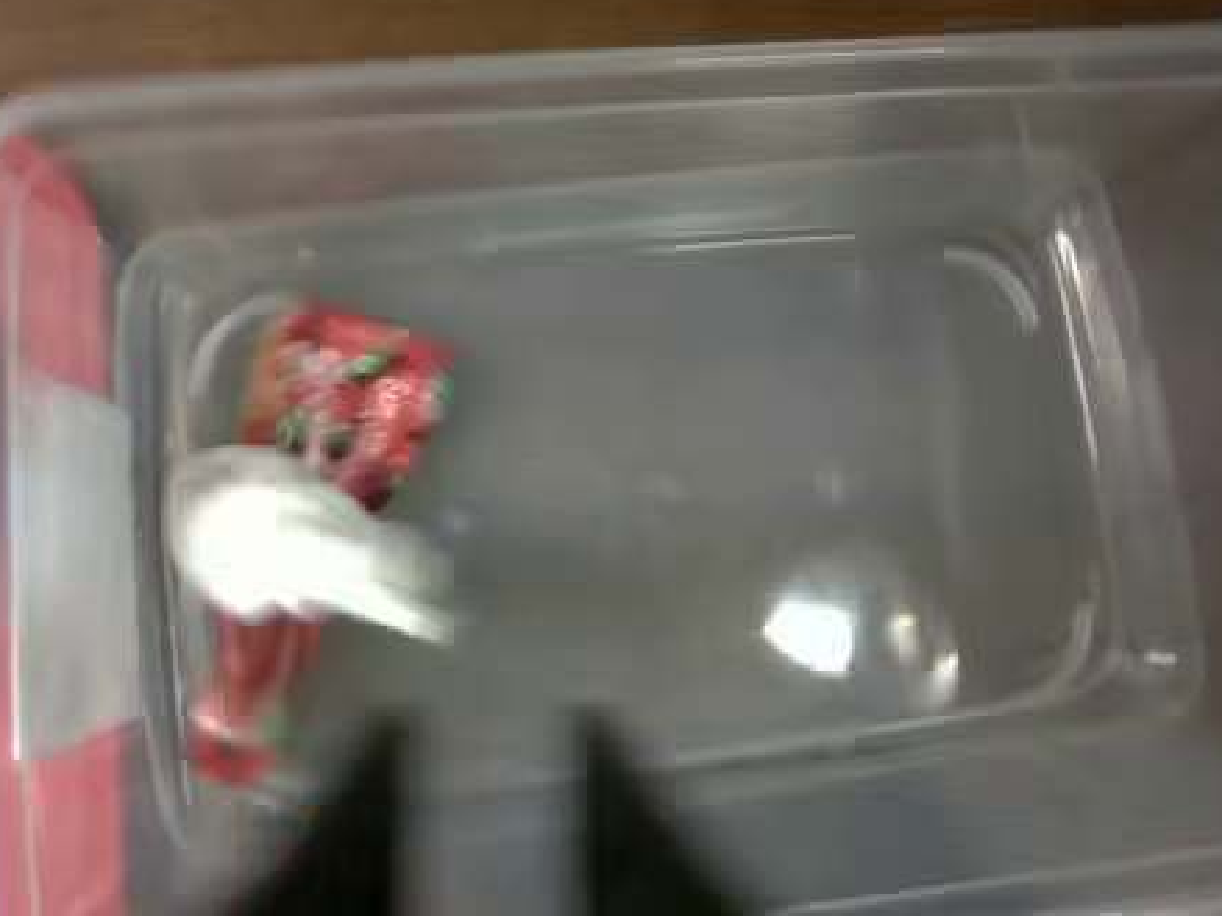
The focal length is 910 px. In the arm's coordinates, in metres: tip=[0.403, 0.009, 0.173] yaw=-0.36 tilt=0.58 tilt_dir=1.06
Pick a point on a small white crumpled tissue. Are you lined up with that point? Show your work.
Small white crumpled tissue: at (290, 541)
Spot straight below the gripper: (433, 617)
Gap right in the picture: about -0.038 m
Gap up in the picture: about 0.022 m
Picture right, in the arm's axes = (cos(yaw), sin(yaw)) = (cos(-0.36), sin(-0.36)) = (0.936, -0.352)
Picture up, in the arm's axes = (-sin(yaw), cos(yaw)) = (0.352, 0.936)
Move = gap right * picture right + gap up * picture up = -0.038 * (0.936, -0.352) + 0.022 * (0.352, 0.936) = (-0.028, 0.034) m
New position = tip + move = (0.403, 0.009) + (-0.028, 0.034) = (0.375, 0.043) m
Distance to move = sqrt((-0.028)^2 + 0.034^2) = 0.044 m
Lined up (within 0.02 m)? 0.044 >= 0.02, so no
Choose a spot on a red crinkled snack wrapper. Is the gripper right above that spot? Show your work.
Red crinkled snack wrapper: at (338, 393)
Spot straight below the gripper: (433, 617)
Gap right in the picture: about -0.028 m
Gap up in the picture: about 0.064 m
Picture right, in the arm's axes = (cos(yaw), sin(yaw)) = (cos(-0.36), sin(-0.36)) = (0.936, -0.352)
Picture up, in the arm's axes = (-sin(yaw), cos(yaw)) = (0.352, 0.936)
Move = gap right * picture right + gap up * picture up = -0.028 * (0.936, -0.352) + 0.064 * (0.352, 0.936) = (-0.004, 0.070) m
New position = tip + move = (0.403, 0.009) + (-0.004, 0.070) = (0.399, 0.079) m
Distance to move = sqrt((-0.004)^2 + 0.070^2) = 0.070 m
Lined up (within 0.02 m)? 0.070 >= 0.02, so no
